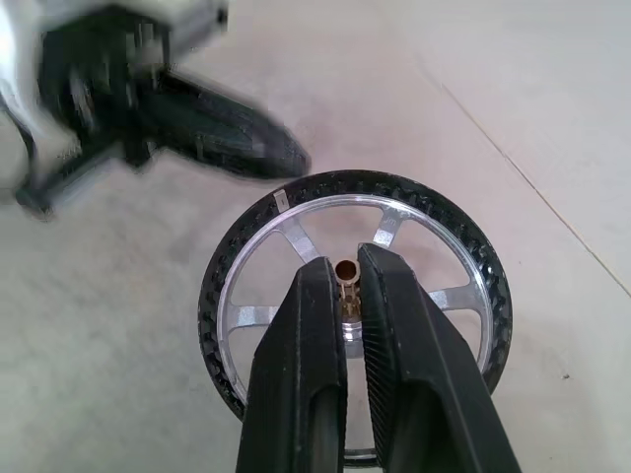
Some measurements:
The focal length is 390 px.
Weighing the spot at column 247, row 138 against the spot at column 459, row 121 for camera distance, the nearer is the spot at column 247, row 138.
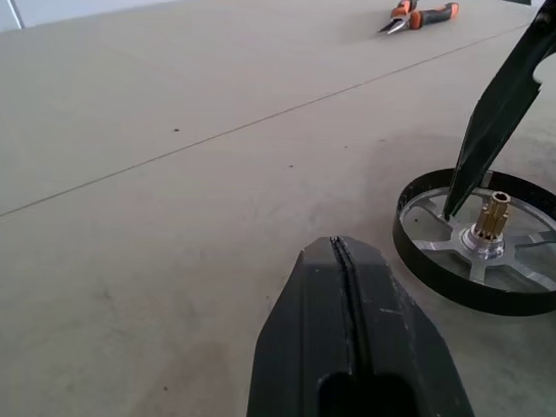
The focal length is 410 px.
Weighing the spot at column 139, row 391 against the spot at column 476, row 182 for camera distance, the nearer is the spot at column 139, row 391.
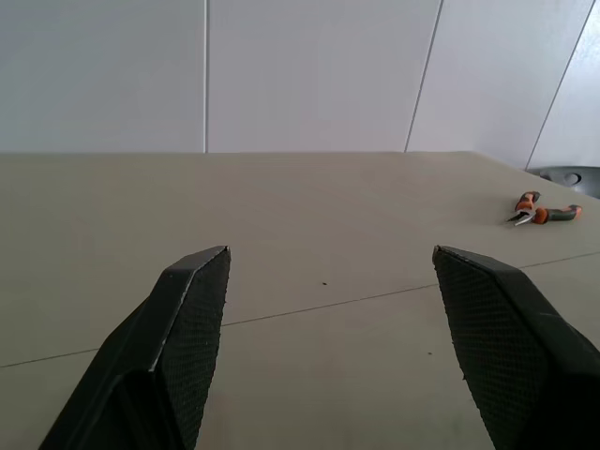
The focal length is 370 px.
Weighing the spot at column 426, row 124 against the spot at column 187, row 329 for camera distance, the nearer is the spot at column 187, row 329.
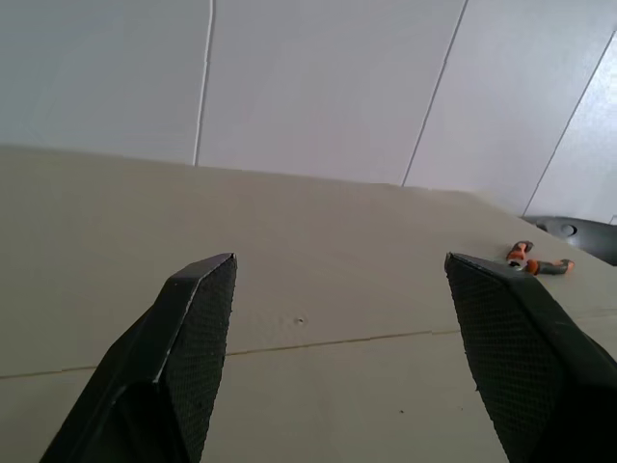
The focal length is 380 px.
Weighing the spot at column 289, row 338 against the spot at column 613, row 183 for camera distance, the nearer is the spot at column 289, row 338.
